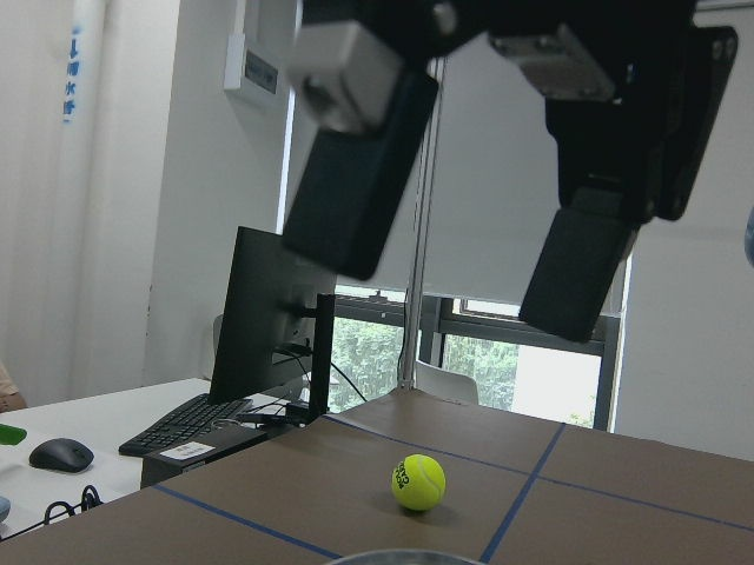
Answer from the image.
Query: Along the camera axes (x right, y up, z forward), how far is the ball from the camera in each direction? Give signed values in cm.
Result: (5.0, -23.7, 67.6)
Query: Hey, could you tell me where the dark monitor sits relative to the gripper camera? Give me x, y, z in cm, with the axes defined as x right, y up, z forward.
Result: (-20.4, -9.2, 110.5)
